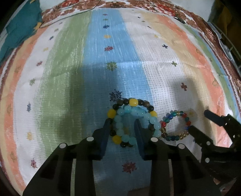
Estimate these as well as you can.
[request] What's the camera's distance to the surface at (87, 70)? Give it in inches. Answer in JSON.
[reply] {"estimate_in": 6.3}
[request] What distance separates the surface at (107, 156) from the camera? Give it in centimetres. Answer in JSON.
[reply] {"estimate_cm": 11.4}
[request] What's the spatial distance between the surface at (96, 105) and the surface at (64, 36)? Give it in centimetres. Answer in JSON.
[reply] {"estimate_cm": 24.2}
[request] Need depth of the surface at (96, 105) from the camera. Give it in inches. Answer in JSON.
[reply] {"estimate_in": 5.5}
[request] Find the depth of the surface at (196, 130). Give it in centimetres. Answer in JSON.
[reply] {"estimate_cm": 10.0}
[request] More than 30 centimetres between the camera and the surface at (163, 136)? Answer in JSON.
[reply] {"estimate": false}
